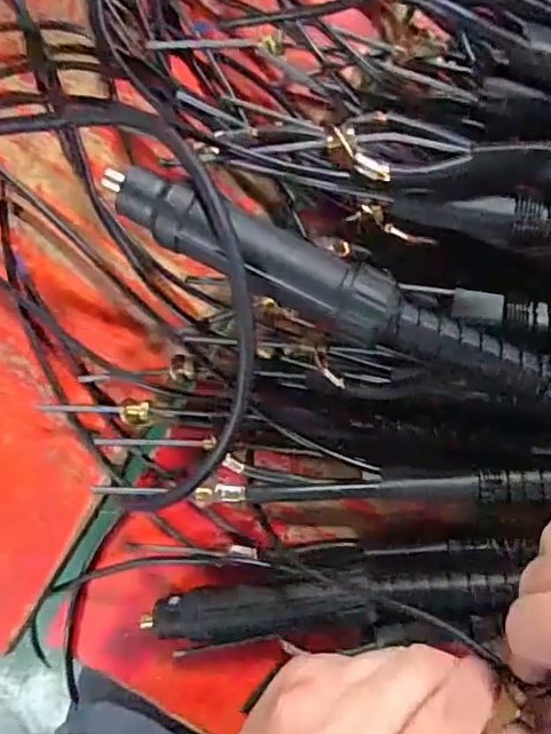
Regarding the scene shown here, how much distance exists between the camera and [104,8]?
359 mm

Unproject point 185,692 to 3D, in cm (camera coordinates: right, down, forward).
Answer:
(-4.7, 18.1, 36.6)

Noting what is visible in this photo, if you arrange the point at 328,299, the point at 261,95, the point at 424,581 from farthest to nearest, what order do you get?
the point at 261,95 > the point at 424,581 > the point at 328,299

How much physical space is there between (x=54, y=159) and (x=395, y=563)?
26.8cm

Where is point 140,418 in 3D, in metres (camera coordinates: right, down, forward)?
(-0.064, 0.028, 0.346)

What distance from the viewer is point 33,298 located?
0.367 meters

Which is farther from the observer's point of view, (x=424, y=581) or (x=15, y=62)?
(x=15, y=62)

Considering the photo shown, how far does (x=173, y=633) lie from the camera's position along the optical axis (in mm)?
332

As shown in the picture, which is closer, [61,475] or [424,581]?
[424,581]

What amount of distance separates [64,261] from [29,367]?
0.057m

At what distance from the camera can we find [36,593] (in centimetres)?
36.4

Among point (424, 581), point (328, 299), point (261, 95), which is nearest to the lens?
point (328, 299)

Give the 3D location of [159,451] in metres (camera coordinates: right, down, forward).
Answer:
(-0.058, 0.046, 0.361)

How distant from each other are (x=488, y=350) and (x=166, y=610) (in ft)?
0.672

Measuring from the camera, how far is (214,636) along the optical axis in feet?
1.078

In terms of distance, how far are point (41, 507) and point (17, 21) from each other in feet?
0.804

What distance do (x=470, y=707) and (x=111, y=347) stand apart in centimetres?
24.0

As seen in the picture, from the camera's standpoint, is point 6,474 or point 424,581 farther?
point 6,474

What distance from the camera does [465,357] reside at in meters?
0.258

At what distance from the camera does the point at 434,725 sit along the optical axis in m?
0.216

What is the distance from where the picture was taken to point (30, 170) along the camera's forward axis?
370 mm

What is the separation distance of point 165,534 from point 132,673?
3.27 inches

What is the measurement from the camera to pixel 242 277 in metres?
0.256
